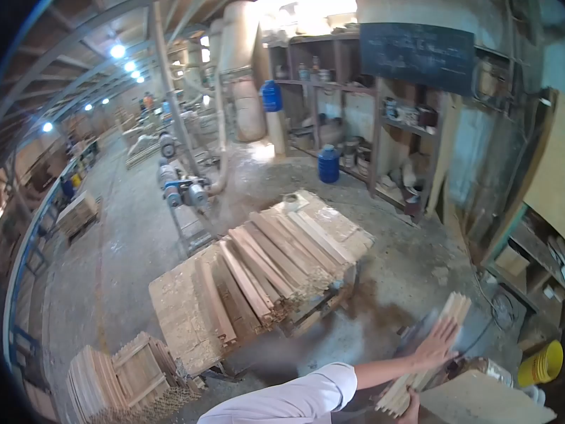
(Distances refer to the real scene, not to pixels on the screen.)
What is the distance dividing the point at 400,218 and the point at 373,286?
2.517 feet

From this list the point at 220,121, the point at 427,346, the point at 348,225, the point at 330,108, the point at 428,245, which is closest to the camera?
the point at 427,346

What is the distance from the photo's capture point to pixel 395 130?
5.906ft

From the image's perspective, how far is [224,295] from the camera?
882 mm

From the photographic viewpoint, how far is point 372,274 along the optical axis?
1587mm

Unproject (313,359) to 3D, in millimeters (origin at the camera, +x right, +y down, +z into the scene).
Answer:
(179, 970, 1187)

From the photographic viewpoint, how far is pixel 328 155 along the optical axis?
232.1 cm

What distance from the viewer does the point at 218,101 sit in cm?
359.3

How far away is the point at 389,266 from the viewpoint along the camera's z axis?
1.621 metres

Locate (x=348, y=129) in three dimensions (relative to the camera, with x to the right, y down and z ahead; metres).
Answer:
(0.827, -1.079, 2.579)

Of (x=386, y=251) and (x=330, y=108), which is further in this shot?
(x=330, y=108)

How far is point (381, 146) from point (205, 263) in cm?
189.9

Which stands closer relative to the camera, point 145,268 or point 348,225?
point 348,225

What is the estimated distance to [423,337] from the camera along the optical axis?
47.1 cm

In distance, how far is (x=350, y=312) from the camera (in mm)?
1399

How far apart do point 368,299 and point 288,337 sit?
0.702 meters

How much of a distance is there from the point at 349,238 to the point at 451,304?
0.593 metres

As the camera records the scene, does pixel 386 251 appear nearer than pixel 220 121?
Yes

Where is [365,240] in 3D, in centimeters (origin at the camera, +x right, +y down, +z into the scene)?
(40.2, 14.0, 99.5)

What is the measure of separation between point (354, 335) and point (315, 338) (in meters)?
0.289

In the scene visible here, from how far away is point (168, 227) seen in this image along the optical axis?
244.5 cm

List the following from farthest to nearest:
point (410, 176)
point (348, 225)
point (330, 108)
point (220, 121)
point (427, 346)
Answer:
point (220, 121) → point (330, 108) → point (410, 176) → point (348, 225) → point (427, 346)

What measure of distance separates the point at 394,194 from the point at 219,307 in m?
1.941
